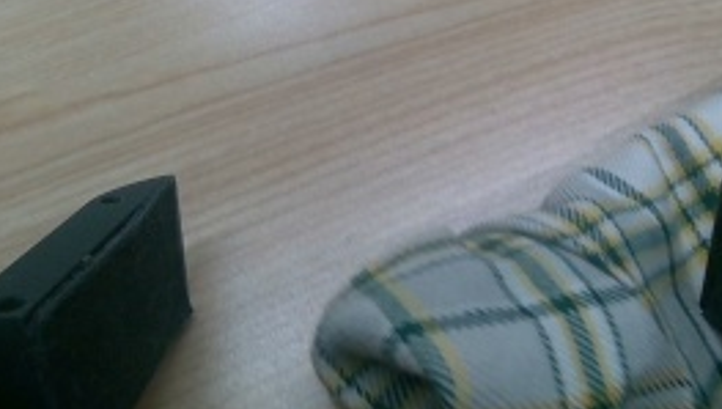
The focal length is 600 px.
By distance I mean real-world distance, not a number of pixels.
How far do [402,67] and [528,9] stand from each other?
3.3cm

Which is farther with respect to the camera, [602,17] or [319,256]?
[602,17]

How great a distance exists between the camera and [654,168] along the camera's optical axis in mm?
103

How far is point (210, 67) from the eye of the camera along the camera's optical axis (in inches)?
4.88

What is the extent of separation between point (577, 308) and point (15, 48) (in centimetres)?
12.2

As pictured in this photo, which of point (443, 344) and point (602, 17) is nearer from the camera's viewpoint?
point (443, 344)

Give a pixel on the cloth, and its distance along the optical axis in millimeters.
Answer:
[522, 377], 71 millimeters

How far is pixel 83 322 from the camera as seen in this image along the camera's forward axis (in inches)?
2.68

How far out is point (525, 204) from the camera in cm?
10.9

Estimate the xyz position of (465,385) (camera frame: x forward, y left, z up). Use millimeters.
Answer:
(71, -12, -21)

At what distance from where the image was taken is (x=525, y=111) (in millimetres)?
118

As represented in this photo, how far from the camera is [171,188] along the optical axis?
3.49 inches

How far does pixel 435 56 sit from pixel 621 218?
0.170 ft

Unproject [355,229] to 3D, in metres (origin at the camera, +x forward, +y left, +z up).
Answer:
(0.108, 0.001, -0.004)

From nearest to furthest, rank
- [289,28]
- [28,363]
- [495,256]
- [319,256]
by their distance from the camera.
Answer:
[28,363]
[495,256]
[319,256]
[289,28]

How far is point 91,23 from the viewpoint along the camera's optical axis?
12.9 centimetres

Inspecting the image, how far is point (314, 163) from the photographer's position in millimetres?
114

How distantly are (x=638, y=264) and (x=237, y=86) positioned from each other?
0.08 m
